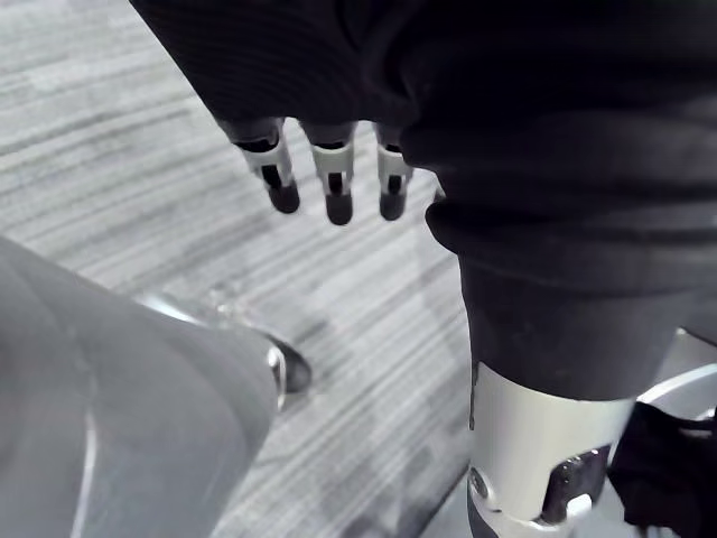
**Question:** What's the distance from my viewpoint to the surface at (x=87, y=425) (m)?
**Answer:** 0.131 m

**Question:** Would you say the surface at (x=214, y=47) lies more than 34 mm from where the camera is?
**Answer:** yes

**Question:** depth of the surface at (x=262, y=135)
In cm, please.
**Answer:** 13.1 cm

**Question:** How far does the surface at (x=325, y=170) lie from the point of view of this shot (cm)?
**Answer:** 16.3 cm

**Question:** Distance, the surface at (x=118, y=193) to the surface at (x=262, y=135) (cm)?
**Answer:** 49.0 cm

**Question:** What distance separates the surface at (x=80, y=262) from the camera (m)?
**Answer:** 0.459 m

